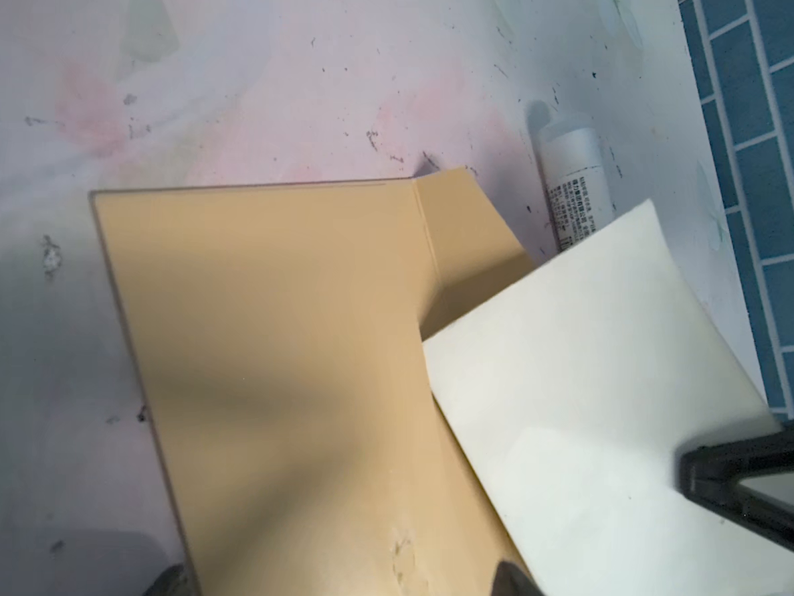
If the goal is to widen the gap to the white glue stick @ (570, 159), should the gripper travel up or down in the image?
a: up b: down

b: down

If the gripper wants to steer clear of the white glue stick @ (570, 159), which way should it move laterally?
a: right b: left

b: left

